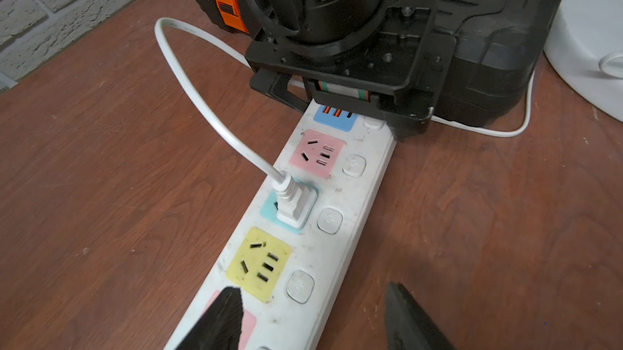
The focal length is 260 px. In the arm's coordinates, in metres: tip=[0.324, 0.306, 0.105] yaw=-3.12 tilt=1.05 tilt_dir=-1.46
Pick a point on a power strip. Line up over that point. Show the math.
Power strip: at (286, 265)
Where the gripper would land: (339, 319)
Gap right in the picture: about -0.026 m
Gap up in the picture: about 0.024 m
Picture right, in the arm's axes = (cos(yaw), sin(yaw)) = (cos(-3.12), sin(-3.12)) = (-1.000, -0.022)
Picture up, in the arm's axes = (-sin(yaw), cos(yaw)) = (0.022, -1.000)
Move = gap right * picture right + gap up * picture up = -0.026 * (-1.000, -0.022) + 0.024 * (0.022, -1.000) = (0.027, -0.023) m
Target = tip + move = (0.324, 0.306) + (0.027, -0.023) = (0.351, 0.283) m
Length of the move = sqrt(0.027^2 + (-0.023)^2) = 0.035 m
Lined up before the move (within 0.02 m)? 0.035 >= 0.02, so no
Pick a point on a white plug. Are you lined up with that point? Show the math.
White plug: at (297, 197)
Where the gripper would land: (339, 319)
Gap right in the picture: about -0.018 m
Gap up in the picture: about 0.056 m
Picture right, in the arm's axes = (cos(yaw), sin(yaw)) = (cos(-3.12), sin(-3.12)) = (-1.000, -0.022)
Picture up, in the arm's axes = (-sin(yaw), cos(yaw)) = (0.022, -1.000)
Move = gap right * picture right + gap up * picture up = -0.018 * (-1.000, -0.022) + 0.056 * (0.022, -1.000) = (0.019, -0.056) m
Target = tip + move = (0.324, 0.306) + (0.019, -0.056) = (0.343, 0.250) m
Length of the move = sqrt(0.019^2 + (-0.056)^2) = 0.059 m
Lined up (within 0.02 m)? 0.059 >= 0.02, so no
